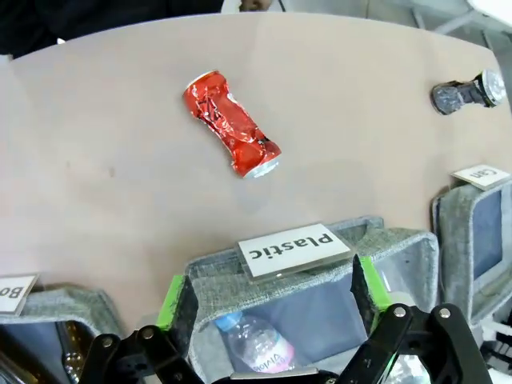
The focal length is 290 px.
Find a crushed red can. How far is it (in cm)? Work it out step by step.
Pixel: (210, 102)
Edges: (195, 79), (267, 172)
Apparent size = √((267 - 195)² + (172 - 79)²) = 118 px
Physical size ≈ 12.7 cm
Depth = focal length × physical size / apparent size = 290 × 12.7 / 118 = 31.2 cm
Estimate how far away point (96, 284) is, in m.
0.30
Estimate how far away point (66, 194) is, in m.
0.29
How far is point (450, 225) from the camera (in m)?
0.37
